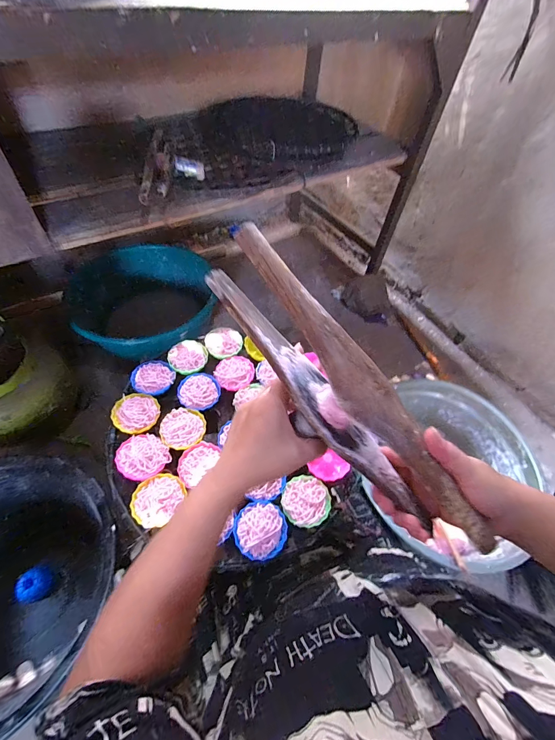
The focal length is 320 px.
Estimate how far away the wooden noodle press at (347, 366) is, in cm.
27.4
